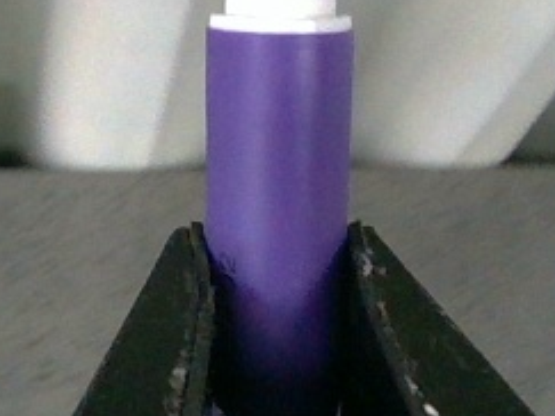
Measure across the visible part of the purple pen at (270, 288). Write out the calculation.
Physical size ~ 1.2 cm
Endpoints: (217, 286), (336, 291)
Apparent size = sqrt((336 - 217)**2 + (291 - 286)**2) = 119 px
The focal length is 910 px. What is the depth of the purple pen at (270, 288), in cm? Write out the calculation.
Depth = focal length * physical size / apparent size = 910 * 1.2 / 119 = 9.2 cm
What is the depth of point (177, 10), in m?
0.329
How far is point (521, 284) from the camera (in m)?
0.408
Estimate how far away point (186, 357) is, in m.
0.076
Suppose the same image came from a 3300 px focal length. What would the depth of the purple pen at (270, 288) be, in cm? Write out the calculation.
Depth = focal length * physical size / apparent size = 3300 * 1.2 / 119 = 33.3 cm
